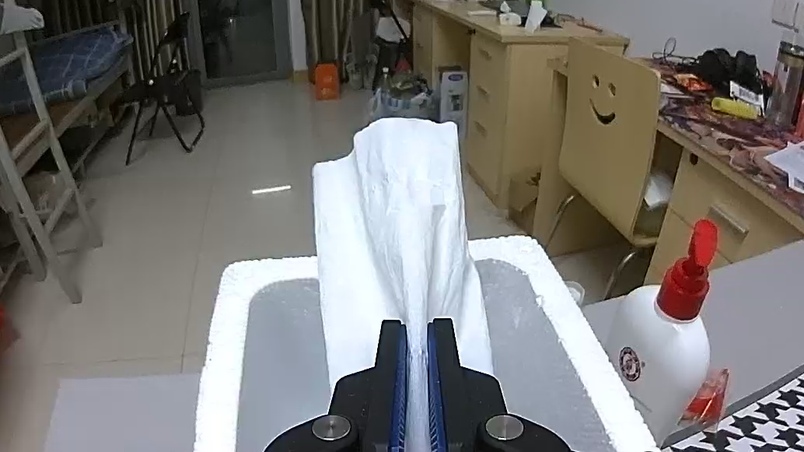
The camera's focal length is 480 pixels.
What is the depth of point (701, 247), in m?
0.198
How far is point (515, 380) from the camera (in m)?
0.246
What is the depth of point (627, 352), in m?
0.257
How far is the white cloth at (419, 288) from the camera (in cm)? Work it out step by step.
Actual span ≈ 4.8 cm
Edges: (320, 302), (479, 280)
Span in the image = √((479 − 320)² + (302 − 280)²) = 161 px
Distance from the camera = focal length × actual span / span in the image = 480 × 4.8 / 161 = 14.3 cm
